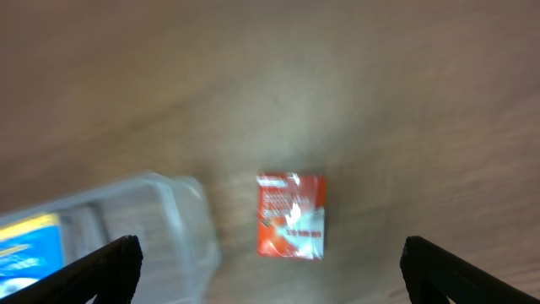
* **required lateral move for the container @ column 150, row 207:** left
* **the container approach depth from fingertips:** 208 millimetres
